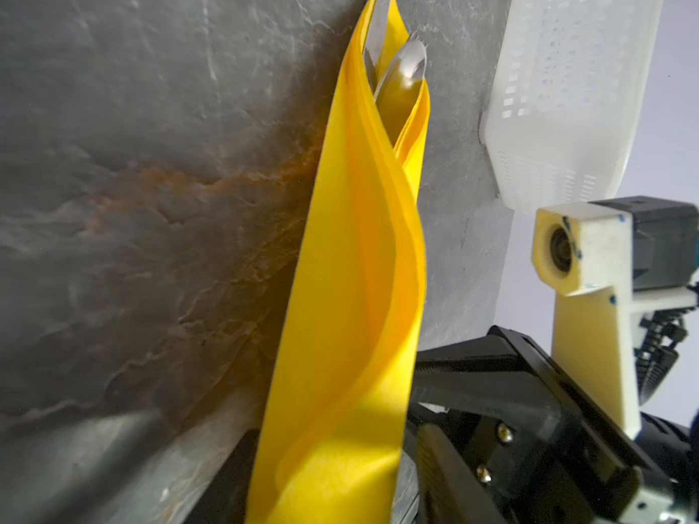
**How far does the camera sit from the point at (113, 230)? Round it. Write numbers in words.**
seven centimetres

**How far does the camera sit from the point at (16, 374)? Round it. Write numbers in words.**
six centimetres

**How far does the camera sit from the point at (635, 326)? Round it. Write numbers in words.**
sixteen centimetres

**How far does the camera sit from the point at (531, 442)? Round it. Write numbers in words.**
fourteen centimetres

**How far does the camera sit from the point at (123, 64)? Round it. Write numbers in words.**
seven centimetres

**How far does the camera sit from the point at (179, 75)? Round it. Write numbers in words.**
eight centimetres

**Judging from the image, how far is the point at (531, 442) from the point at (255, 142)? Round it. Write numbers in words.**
fifteen centimetres

